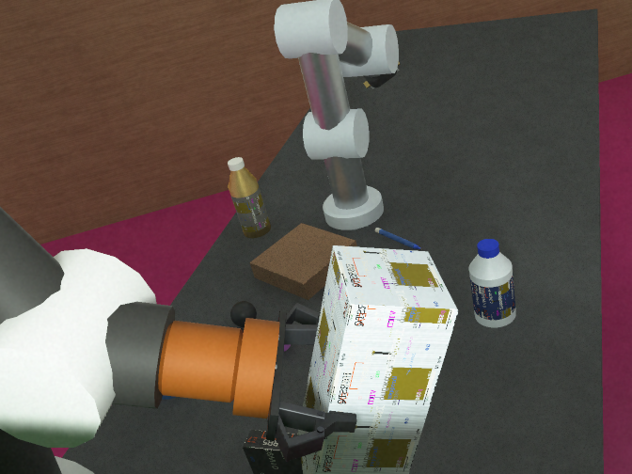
<question>How far would I have to move to get from the bottle at (x=492, y=286) to the pen at (x=397, y=238) in a straight line?</question>
<answer>0.30 m</answer>
<question>How far does the bottle at (x=492, y=286) lie from the point of view of this shot?</question>
<answer>0.98 m</answer>
<question>I'd like to know the distance between the ball at (x=243, y=312) and point (x=364, y=223).</question>
<answer>0.32 m</answer>
<question>What distance is there between point (x=473, y=242) and point (x=376, y=149)?</question>
<answer>0.45 m</answer>
